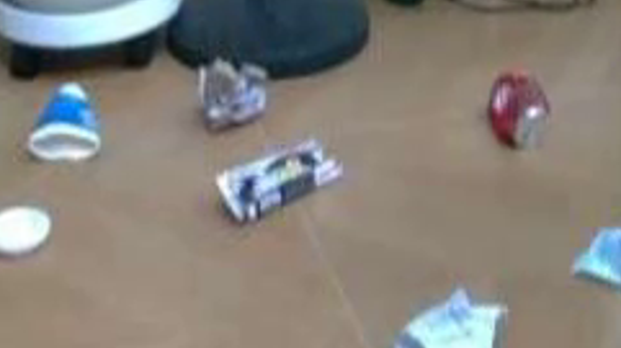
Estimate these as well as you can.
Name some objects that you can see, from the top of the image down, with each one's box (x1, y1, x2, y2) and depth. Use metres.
- silver candy wrapper: [198, 59, 268, 131]; 1.403 m
- crushed red can: [490, 72, 549, 150]; 1.287 m
- blue and white cup: [28, 82, 100, 162]; 1.370 m
- silver candy wrapper: [216, 139, 343, 224]; 1.205 m

